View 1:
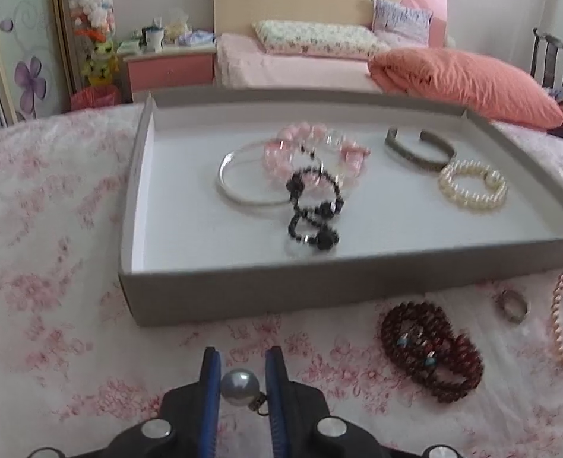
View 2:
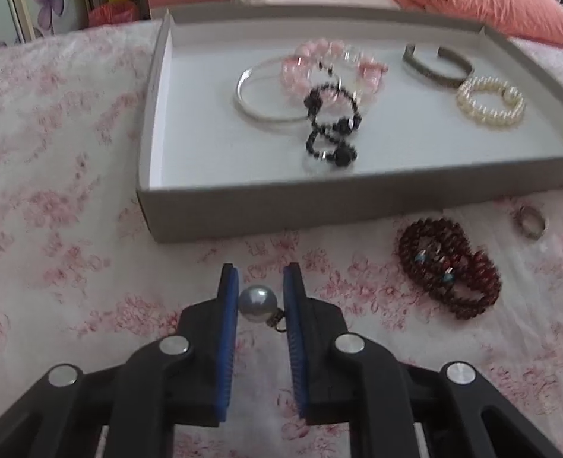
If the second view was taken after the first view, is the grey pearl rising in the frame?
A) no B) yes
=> B)
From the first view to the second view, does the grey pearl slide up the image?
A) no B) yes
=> B)
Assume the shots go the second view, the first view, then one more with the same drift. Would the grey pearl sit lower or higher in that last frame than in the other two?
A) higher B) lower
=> B)
